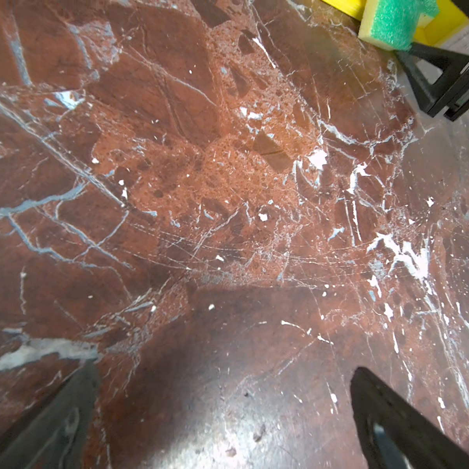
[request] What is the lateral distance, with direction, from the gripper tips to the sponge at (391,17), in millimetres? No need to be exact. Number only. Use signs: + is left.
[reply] -183
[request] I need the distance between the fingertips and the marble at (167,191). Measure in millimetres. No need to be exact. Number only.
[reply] 93
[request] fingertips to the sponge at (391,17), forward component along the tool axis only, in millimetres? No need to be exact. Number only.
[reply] 287
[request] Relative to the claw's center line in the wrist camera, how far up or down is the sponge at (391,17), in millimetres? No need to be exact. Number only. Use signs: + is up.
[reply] 155
